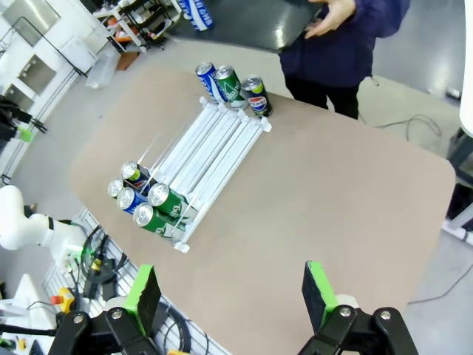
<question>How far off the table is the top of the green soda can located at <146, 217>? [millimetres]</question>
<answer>roughly 145 mm</answer>
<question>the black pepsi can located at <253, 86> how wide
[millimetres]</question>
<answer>roughly 49 mm</answer>
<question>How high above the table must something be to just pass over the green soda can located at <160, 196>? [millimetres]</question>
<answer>roughly 145 mm</answer>
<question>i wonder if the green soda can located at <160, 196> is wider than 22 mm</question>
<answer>yes</answer>
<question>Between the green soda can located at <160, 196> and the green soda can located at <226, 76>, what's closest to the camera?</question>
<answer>the green soda can located at <160, 196></answer>
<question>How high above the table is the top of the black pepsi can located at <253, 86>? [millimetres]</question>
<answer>roughly 116 mm</answer>
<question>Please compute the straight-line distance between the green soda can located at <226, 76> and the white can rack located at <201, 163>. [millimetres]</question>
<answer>roughly 232 mm</answer>
